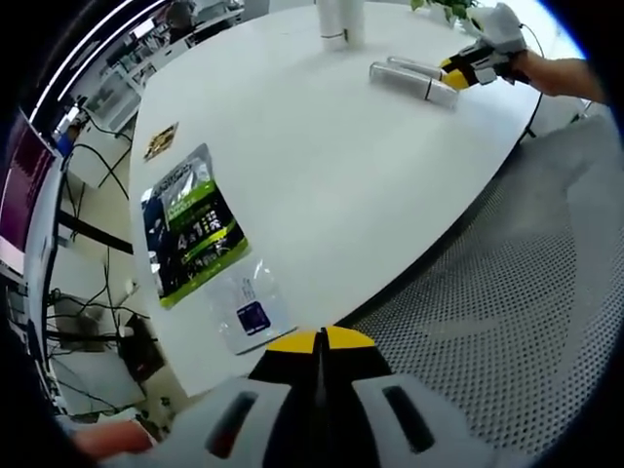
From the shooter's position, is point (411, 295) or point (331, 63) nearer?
point (411, 295)

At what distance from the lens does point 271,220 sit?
6.70 inches

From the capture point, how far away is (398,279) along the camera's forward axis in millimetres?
146

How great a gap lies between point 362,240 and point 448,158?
0.440 feet

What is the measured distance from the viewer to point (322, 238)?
6.33 inches

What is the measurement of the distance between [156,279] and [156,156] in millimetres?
197

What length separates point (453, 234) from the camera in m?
0.155

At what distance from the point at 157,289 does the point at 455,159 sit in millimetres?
340

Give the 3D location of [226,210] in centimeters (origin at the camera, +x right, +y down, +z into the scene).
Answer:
(-8.2, -2.2, 17.7)

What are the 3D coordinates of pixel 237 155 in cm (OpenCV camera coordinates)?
(-8.5, -8.5, 20.0)

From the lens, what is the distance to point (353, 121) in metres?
0.197

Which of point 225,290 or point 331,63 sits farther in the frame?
point 331,63

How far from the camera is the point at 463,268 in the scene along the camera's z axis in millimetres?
147

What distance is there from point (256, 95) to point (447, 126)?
10.13 inches

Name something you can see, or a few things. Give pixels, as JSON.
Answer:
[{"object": "mesh chair", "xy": [507, 292]}, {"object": "upright bottles", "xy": [340, 21]}, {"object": "small clear packet", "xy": [249, 310]}]

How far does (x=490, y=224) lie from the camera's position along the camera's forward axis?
6.04 inches

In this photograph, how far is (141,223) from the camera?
0.192 metres

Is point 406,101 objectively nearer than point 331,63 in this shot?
Yes
